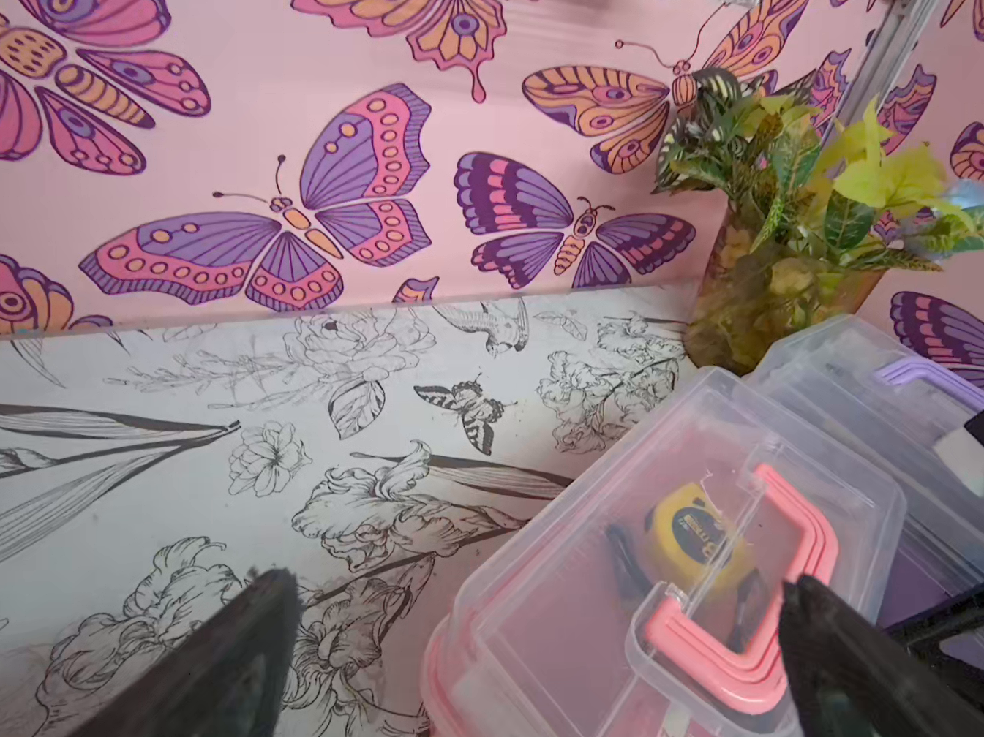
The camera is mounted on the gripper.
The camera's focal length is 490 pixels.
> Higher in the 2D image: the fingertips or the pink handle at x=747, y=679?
The fingertips.
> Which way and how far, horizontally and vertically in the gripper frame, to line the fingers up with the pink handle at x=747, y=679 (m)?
Right 0.085 m, down 0.128 m.
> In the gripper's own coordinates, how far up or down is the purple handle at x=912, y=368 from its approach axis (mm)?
Down 120 mm.
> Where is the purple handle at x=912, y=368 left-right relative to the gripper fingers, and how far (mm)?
Right 295 mm.
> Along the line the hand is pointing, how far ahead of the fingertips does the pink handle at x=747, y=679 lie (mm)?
56 mm.
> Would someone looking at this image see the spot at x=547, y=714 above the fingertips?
No.
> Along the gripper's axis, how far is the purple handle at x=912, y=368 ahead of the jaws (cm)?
27.0 cm.
